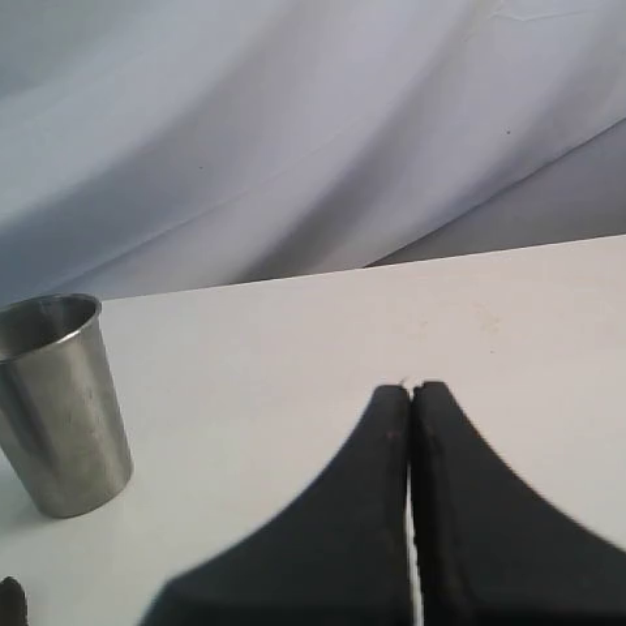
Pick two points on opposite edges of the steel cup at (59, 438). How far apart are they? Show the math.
True span: about 13.7 cm
Endpoints: (31, 299), (75, 515)
Apparent span = sqrt((75 - 31)^2 + (515 - 299)^2) = 220 px
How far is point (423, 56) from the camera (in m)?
0.76
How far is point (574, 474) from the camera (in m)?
0.38
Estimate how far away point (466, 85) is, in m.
0.78
